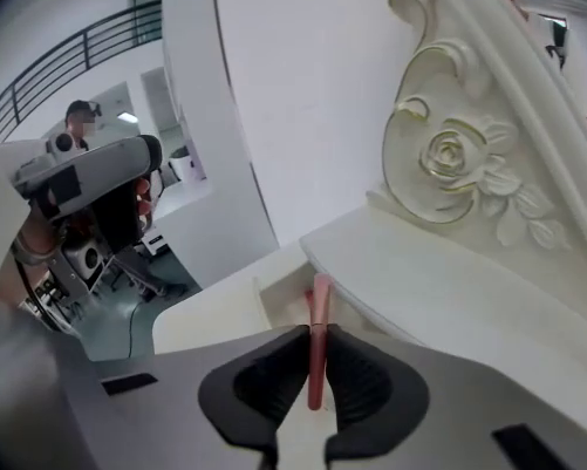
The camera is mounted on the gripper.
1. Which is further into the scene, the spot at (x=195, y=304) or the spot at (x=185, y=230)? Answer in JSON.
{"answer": "spot at (x=185, y=230)"}
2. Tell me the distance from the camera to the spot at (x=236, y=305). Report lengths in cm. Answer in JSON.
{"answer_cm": 27.7}
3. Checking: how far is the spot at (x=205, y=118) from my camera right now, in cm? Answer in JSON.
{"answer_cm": 75.4}
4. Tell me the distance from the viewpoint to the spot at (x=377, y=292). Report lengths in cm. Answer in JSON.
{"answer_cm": 13.6}
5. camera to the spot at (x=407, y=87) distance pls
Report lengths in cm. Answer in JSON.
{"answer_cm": 12.6}
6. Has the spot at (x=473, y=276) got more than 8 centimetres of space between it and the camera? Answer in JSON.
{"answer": true}
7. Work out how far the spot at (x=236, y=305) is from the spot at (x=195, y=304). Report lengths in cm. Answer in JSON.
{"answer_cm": 9.0}
